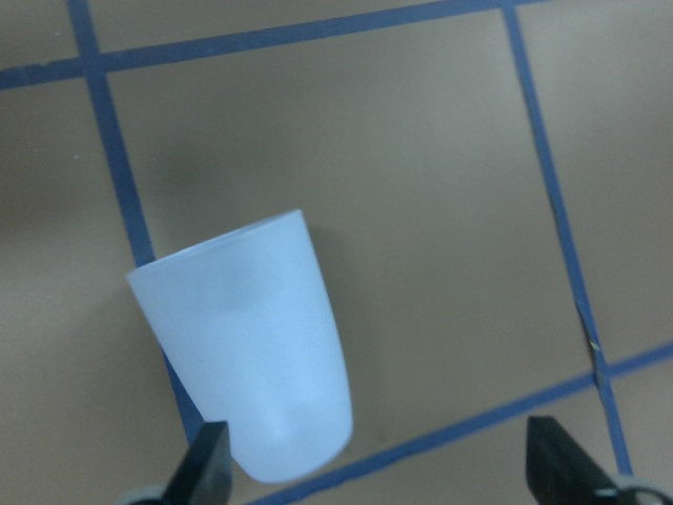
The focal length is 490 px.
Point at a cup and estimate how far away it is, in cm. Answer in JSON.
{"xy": [237, 309], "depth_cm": 18.4}
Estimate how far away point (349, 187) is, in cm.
27.0
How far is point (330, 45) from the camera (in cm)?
27.0
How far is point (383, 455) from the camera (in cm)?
27.0
